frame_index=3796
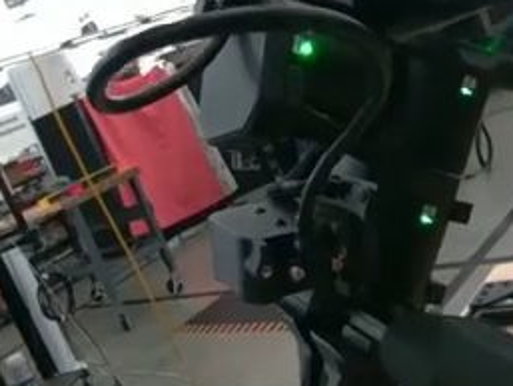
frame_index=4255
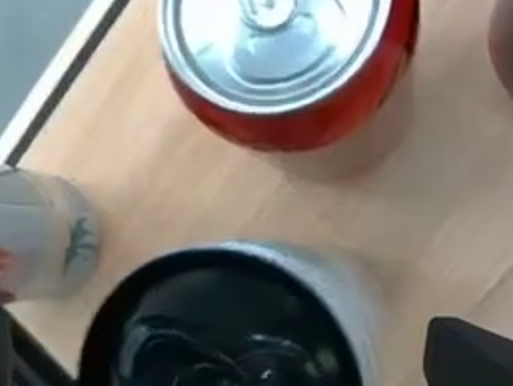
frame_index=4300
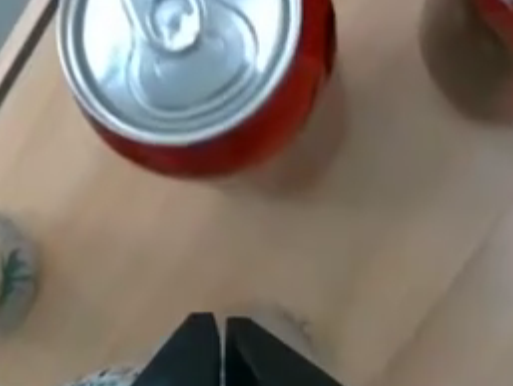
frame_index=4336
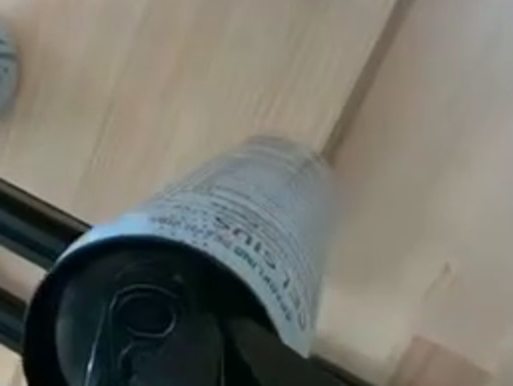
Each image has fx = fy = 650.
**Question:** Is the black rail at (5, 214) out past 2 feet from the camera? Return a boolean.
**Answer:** false

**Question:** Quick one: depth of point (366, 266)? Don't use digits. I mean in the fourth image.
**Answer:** one foot

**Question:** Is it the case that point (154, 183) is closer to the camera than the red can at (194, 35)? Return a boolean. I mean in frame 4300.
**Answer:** false

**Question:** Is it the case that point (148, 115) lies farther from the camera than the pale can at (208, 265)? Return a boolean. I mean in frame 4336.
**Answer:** true

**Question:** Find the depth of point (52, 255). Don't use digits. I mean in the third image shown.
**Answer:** one foot

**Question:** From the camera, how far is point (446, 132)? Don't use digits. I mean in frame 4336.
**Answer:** one foot

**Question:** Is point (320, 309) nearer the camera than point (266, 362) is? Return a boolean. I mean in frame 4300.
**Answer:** false

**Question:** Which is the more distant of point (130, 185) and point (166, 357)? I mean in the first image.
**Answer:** point (130, 185)

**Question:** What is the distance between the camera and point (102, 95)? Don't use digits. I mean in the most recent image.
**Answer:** one foot

